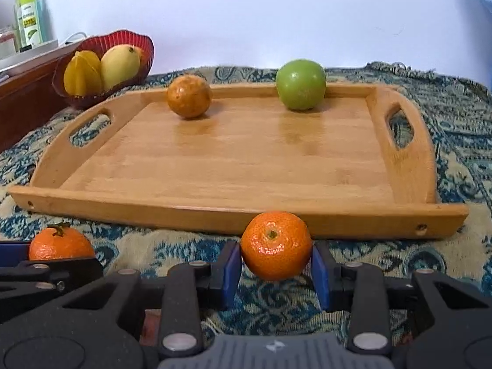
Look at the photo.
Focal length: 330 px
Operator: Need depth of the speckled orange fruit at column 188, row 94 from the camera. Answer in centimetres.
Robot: Approximately 34.9 centimetres
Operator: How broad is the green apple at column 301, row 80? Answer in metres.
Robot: Approximately 0.055 metres
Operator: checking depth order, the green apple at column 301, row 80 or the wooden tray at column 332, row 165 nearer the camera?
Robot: The wooden tray
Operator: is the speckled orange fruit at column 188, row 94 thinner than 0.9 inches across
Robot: No
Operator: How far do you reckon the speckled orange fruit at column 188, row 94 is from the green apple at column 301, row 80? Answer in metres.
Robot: Approximately 0.125 metres
